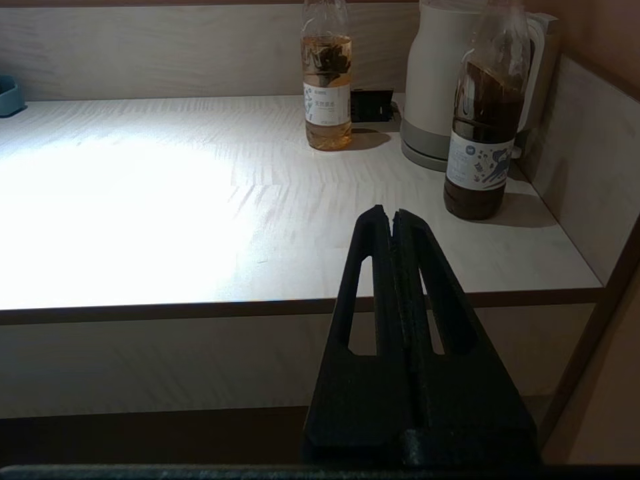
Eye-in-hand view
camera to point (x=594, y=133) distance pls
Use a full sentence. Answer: Point (x=594, y=133) has a depth from the camera of 14.5 inches.
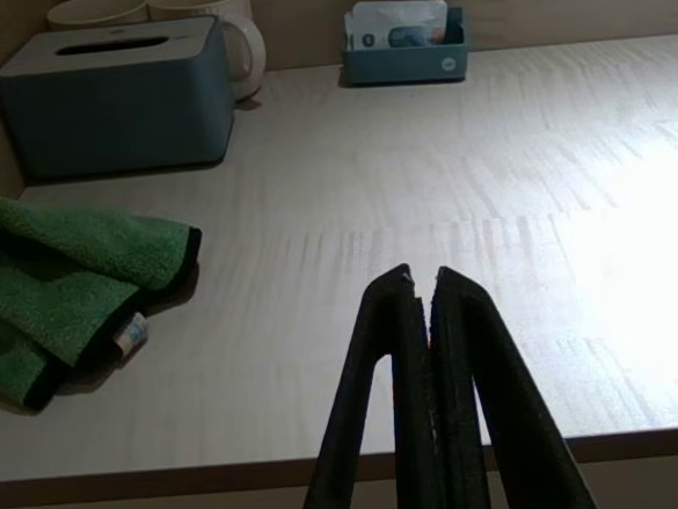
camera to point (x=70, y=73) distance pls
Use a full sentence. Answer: Point (x=70, y=73) has a depth from the camera of 22.4 inches.
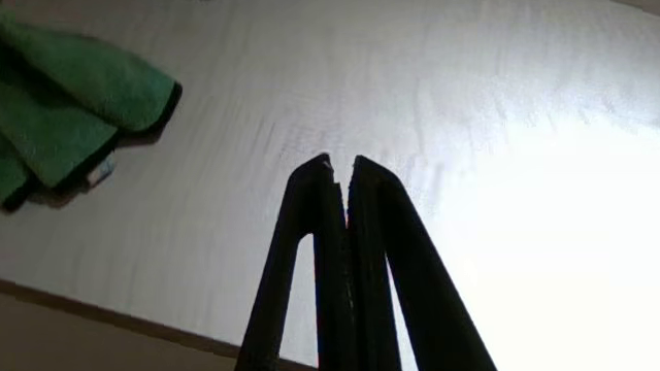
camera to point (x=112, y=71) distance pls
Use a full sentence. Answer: Point (x=112, y=71) has a depth from the camera of 17.4 inches.
